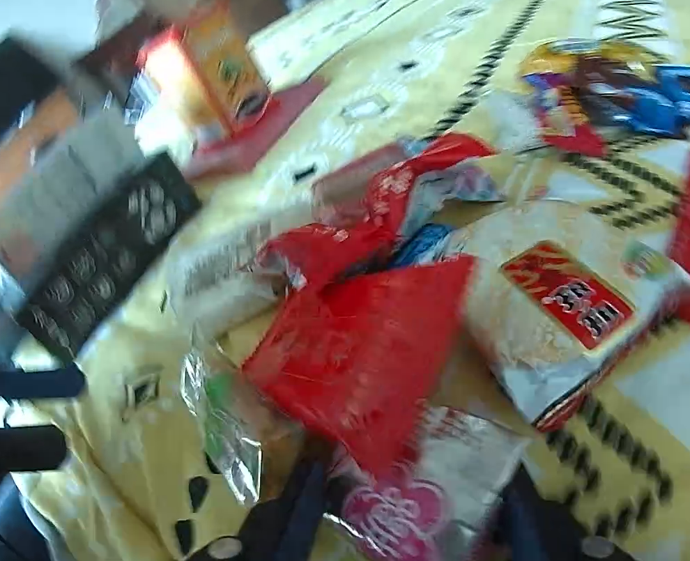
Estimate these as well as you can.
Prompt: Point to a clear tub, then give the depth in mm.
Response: I can't find the clear tub in this picture.

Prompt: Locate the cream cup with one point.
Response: I can't tell, because I don't see any cream cup.

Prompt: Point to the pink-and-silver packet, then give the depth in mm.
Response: [405, 522], 95 mm

